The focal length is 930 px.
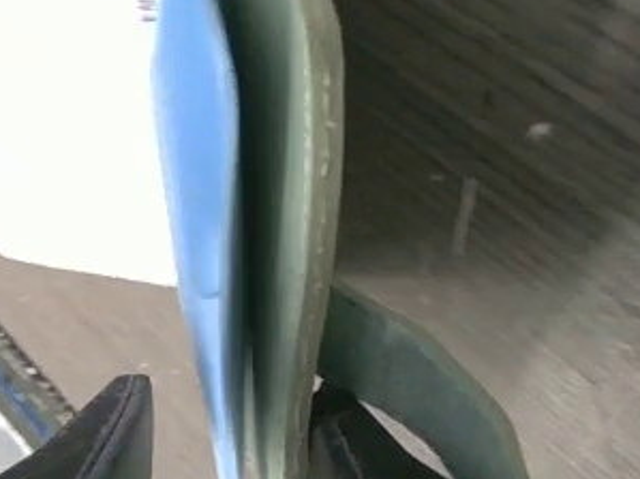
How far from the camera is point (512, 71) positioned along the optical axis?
5.13 inches

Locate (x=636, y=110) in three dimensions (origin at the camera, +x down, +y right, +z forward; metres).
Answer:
(-0.016, 0.039, 0.120)

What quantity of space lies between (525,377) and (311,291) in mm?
67

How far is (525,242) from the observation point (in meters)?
0.146

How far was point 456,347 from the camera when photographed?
0.172 metres

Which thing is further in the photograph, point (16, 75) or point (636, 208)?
point (16, 75)

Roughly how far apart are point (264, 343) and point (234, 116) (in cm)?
3.1

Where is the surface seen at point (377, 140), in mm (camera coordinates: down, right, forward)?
(-17, 9, 158)

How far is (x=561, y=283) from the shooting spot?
5.70 inches

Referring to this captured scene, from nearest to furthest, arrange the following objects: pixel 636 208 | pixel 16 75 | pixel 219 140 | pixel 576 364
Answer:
pixel 219 140 < pixel 636 208 < pixel 576 364 < pixel 16 75

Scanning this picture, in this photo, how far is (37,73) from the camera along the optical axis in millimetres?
170

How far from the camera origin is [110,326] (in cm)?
31.2

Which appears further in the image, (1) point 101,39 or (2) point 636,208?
(1) point 101,39

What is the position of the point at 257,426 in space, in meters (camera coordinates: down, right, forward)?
(0.026, -0.009, 0.128)

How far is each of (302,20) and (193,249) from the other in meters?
0.032

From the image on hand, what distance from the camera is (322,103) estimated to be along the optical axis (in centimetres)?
10.0

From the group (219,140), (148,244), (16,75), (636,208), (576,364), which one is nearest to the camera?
(219,140)

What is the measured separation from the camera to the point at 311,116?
99mm

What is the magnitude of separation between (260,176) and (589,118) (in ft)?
0.148

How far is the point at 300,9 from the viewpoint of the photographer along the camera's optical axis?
4.01 inches

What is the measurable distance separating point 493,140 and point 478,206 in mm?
14

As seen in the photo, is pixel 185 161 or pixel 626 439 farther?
pixel 626 439
